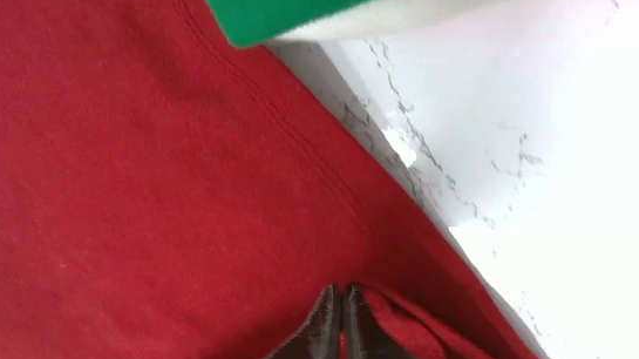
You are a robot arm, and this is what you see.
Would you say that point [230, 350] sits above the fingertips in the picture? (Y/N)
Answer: N
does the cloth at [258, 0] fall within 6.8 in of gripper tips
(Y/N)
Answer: Y
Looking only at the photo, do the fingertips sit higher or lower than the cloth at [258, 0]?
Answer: lower
